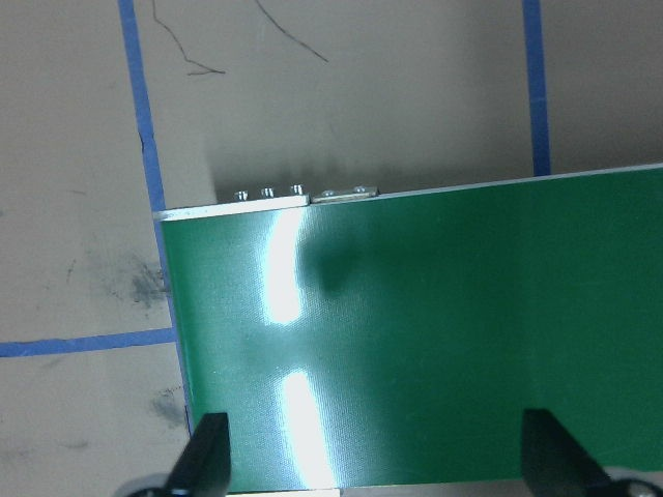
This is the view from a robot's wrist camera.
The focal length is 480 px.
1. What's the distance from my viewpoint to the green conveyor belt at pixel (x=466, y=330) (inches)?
about 9.4 inches
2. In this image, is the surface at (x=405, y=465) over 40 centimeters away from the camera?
no
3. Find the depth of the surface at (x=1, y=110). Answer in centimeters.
about 31.1 centimeters
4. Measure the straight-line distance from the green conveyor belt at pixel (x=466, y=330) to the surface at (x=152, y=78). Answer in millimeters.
about 240 millimeters
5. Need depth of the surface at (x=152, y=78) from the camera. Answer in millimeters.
about 300 millimeters
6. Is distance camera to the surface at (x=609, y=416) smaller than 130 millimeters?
no
